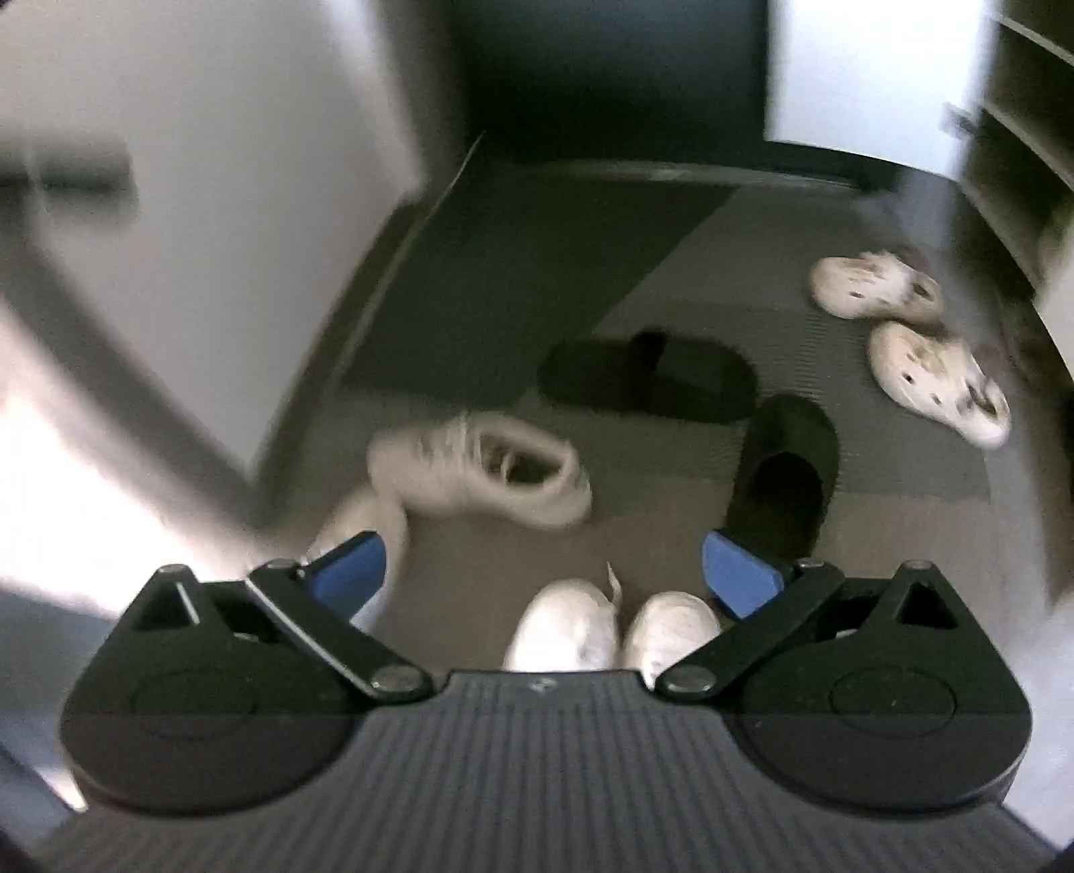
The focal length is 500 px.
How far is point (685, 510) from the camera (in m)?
0.555
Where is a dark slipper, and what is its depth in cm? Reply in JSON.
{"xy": [654, 374], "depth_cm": 58.3}
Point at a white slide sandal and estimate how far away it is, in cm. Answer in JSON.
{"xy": [870, 286], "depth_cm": 62.7}
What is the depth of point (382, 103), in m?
0.741
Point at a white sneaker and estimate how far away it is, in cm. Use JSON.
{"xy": [494, 462], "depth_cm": 55.0}
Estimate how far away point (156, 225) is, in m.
0.384
